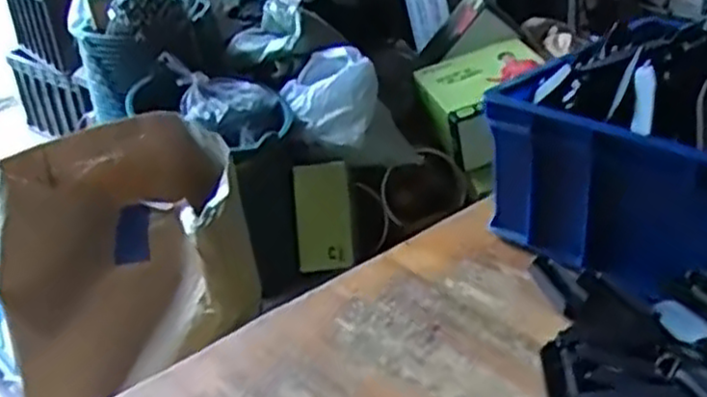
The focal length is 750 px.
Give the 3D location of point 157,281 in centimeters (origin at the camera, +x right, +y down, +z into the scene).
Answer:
(-28.8, 12.3, 110.3)

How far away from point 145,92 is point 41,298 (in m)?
0.436

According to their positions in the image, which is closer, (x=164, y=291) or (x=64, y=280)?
(x=164, y=291)

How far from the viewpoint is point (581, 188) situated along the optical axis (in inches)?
21.90

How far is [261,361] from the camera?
1.689ft

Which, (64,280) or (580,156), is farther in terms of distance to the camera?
(64,280)

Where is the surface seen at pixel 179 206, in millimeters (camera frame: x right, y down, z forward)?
(-247, 12, 1068)

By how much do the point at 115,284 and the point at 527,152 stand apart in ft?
2.365

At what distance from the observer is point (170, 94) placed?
4.963 ft

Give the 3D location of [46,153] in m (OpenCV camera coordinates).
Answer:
(-0.445, -0.065, 1.087)

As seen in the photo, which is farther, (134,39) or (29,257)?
(134,39)

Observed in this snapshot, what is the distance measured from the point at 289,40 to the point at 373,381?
3.598 ft

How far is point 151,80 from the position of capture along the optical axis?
144.6 centimetres

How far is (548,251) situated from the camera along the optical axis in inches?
23.25

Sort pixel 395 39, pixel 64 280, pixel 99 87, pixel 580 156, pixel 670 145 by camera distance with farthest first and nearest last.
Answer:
pixel 395 39, pixel 99 87, pixel 64 280, pixel 580 156, pixel 670 145

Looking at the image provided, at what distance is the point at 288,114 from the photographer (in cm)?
147.5

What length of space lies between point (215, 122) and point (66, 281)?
15.13 inches

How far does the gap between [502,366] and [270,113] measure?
1.024 m

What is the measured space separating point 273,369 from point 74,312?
3.015ft

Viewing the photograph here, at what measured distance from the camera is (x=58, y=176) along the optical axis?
3.706 feet

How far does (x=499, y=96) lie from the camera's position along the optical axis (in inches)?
22.31

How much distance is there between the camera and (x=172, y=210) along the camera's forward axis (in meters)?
1.086

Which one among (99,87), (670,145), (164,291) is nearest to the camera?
(670,145)
